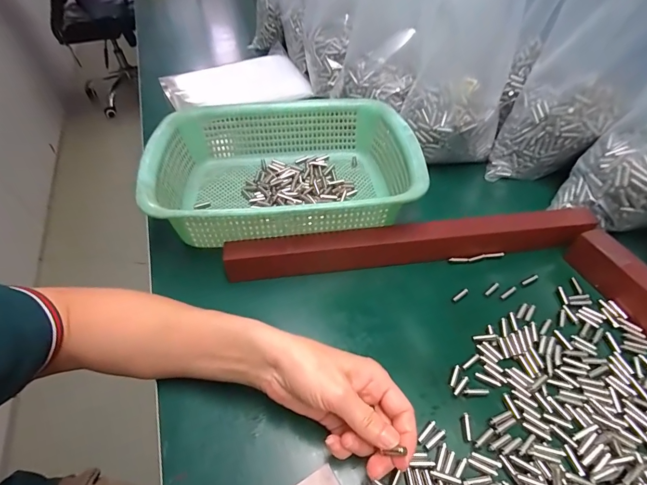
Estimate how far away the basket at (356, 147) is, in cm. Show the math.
Edge pixels: (136, 182), (425, 162)
Real size ~ 35.6 cm
Apparent size = sqrt((425 - 136)**2 + (182 - 162)**2) = 290 px
Focal length ~ 350 px
Distance from the camera = focal length * real size / apparent size = 350 * 35.6 / 290 = 43.0 cm
